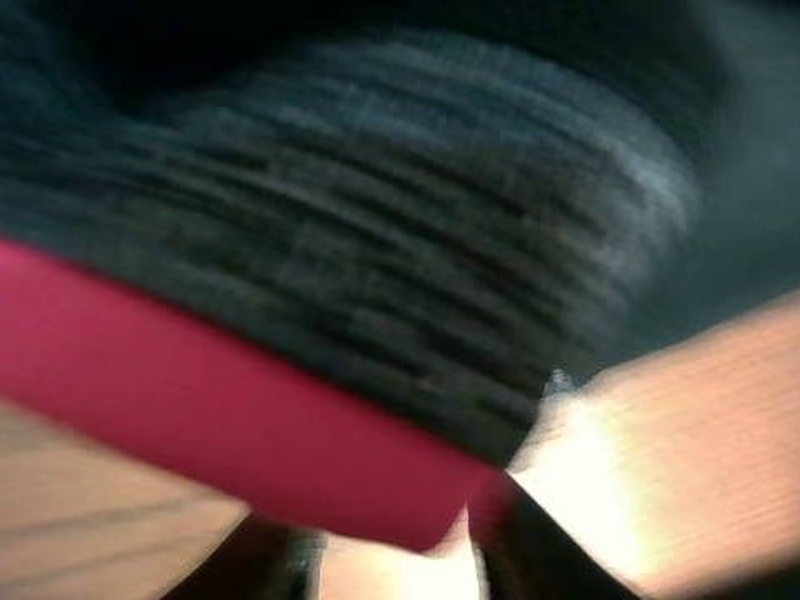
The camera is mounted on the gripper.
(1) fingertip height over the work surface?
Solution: 31 mm.
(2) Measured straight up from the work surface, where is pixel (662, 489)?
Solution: 0 mm.
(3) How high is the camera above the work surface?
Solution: 98 mm.
